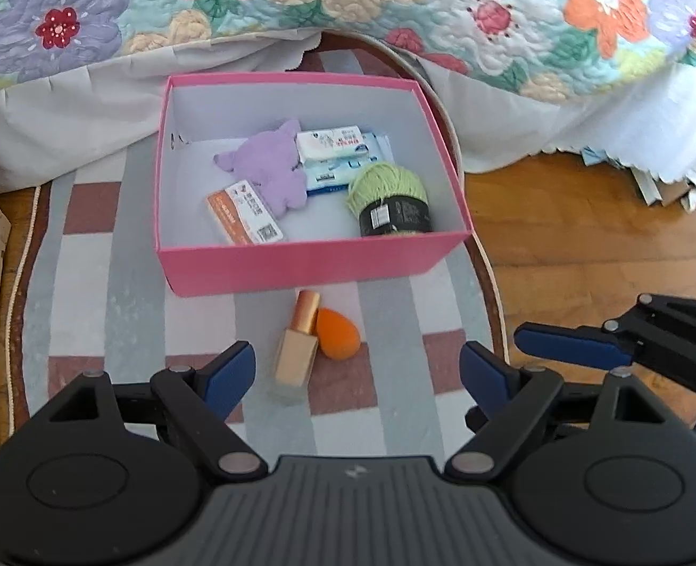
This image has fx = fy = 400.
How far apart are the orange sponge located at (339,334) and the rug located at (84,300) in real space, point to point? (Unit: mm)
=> Around 261 mm.
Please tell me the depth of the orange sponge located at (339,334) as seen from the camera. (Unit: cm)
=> Around 36.6 cm.
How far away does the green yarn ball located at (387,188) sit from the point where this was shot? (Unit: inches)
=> Around 15.5 in.
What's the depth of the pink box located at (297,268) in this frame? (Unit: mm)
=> Around 356 mm.
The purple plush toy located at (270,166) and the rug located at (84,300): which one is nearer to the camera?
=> The rug.
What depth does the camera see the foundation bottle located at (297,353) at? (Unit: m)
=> Around 0.350 m.
